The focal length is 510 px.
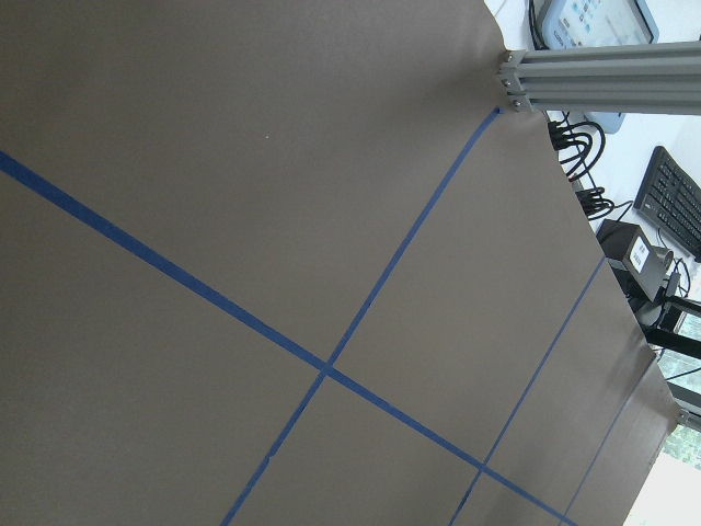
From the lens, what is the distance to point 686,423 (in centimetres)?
132.5

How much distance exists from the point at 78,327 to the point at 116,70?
0.18 meters

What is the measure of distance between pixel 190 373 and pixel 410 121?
316 millimetres

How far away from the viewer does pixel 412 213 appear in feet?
1.78

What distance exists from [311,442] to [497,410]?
34.1 cm

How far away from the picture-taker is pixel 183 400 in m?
0.43

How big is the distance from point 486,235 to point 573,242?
0.21 metres

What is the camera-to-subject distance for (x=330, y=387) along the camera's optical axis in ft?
1.75

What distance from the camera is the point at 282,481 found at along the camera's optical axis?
0.53 metres

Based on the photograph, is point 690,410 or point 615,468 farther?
point 690,410

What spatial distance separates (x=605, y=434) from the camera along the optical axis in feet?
3.44

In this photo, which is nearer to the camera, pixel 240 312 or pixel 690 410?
pixel 240 312

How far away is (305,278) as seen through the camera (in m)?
0.48

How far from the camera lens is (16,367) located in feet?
1.14

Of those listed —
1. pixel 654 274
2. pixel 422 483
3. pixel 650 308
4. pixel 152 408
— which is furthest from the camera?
pixel 650 308

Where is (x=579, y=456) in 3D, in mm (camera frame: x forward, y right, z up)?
(995, 450, -375)

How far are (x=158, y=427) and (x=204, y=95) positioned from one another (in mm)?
271

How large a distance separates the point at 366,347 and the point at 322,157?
0.704ft

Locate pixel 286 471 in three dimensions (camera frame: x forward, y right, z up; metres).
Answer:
(0.527, -0.066, -0.214)

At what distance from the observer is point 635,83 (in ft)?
1.54

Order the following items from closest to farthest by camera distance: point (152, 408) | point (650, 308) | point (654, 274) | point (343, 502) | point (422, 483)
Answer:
point (152, 408)
point (343, 502)
point (422, 483)
point (654, 274)
point (650, 308)

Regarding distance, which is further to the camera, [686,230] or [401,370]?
[686,230]

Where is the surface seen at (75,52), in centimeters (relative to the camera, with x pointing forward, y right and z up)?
(32.3, -17.6, 13.6)
